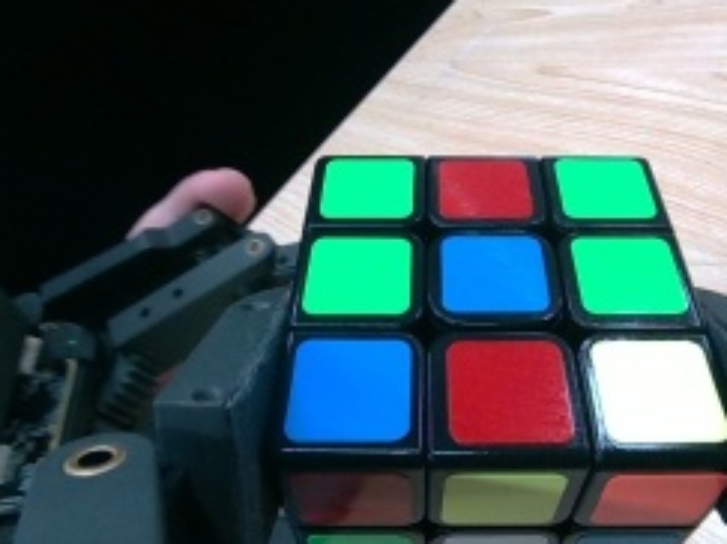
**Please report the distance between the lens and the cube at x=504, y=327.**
88 mm

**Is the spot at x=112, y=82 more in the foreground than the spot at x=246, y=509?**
no

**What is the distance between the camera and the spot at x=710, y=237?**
236 mm

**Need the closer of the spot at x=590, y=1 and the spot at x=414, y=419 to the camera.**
the spot at x=414, y=419

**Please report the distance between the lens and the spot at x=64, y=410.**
161 mm

